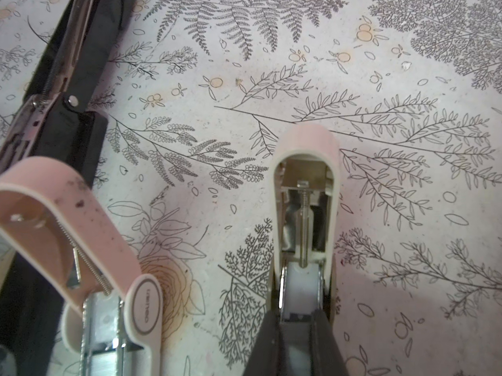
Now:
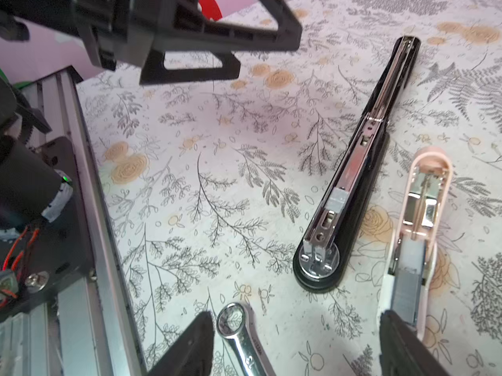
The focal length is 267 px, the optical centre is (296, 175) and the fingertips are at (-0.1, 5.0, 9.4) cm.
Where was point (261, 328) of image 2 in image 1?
out of view
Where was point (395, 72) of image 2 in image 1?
[82, 10]
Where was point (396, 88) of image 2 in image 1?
[84, 35]
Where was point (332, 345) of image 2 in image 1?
out of view
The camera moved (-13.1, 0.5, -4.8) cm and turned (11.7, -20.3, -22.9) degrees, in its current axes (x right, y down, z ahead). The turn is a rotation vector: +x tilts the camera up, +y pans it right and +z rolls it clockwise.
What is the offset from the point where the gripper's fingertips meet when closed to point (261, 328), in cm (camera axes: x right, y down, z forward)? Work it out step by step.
Same point in image 1: out of view, so can't triangulate
Estimated depth ≈ 17.5 cm
Right of the camera ≈ -2.3 cm
Down from the camera ≈ 9.5 cm
From the fingertips = (right, down, depth) − fingertips = (-2.3, 9.5, 17.5) − (-0.1, 5.0, 9.4) = (-2.2, 4.5, 8.1) cm
Would the fingertips close on that exact spot? no
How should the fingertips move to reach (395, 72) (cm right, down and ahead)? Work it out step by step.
Same point in image 1: (82, 10)
Lens distortion: small
With the camera's turn undone = (82, 10) rotated by (-11.7, 20.3, 22.9) degrees = (267, 58)
Shift in x = 267 − 395 = -128 px
Pixels from centre = 267 − 296 = -29 px
Depth = (focal length × move right − pixels from centre × move ahead) ÷ shift = (267 × (-13.1) − (-29) × (-4.8)) ÷ (-128) = (-3497.7 − 139.2) ÷ (-128) = -3636.9 ÷ (-128) = 28.4 cm
Right of the camera ≈ 10.6 cm
Down from the camera ≈ -10.2 cm
From the fingertips = (right, down, depth) − fingertips = (10.6, -10.2, 28.4) − (-0.1, 5.0, 9.4) = (10.7, -15.2, 19.0) cm
Would the fingertips close on that exact spot? no
